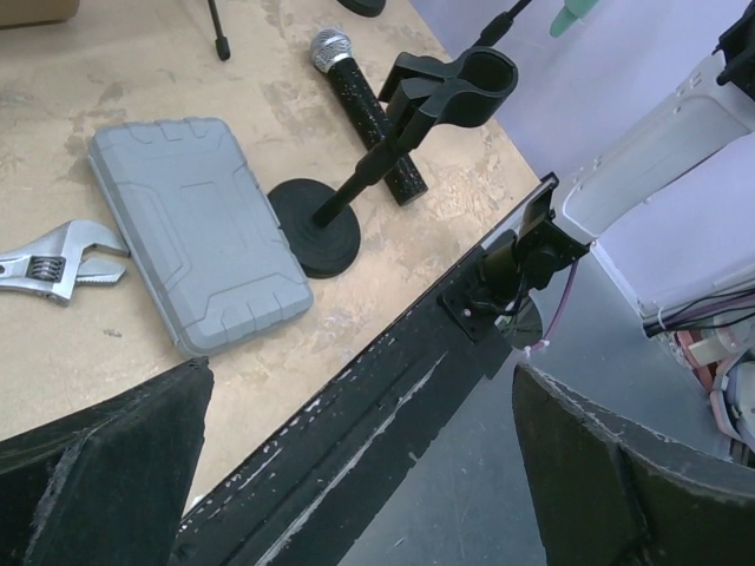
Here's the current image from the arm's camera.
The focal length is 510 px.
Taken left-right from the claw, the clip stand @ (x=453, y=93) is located 51 millimetres to the right.
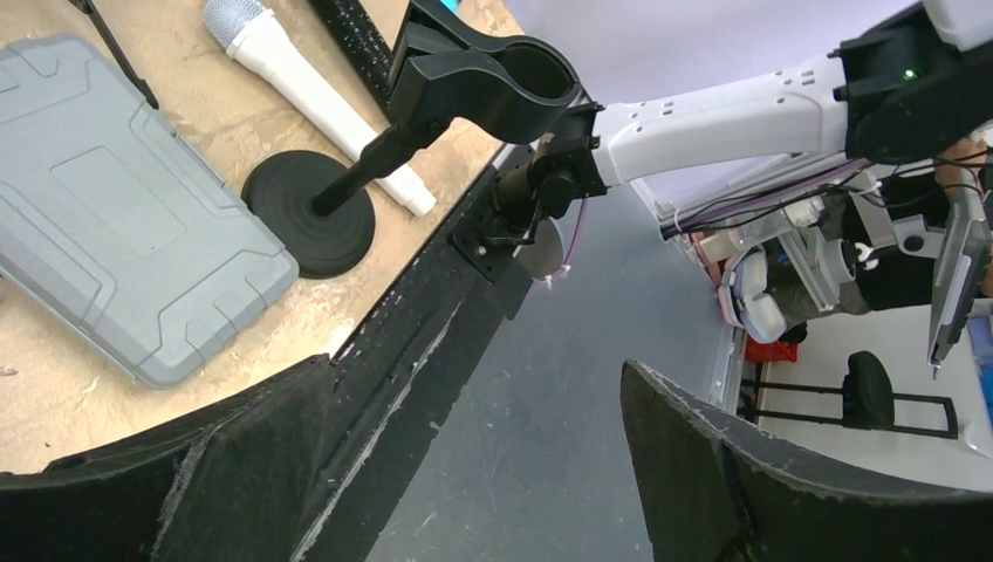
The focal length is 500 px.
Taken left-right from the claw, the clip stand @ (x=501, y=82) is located 7 millimetres to the right.
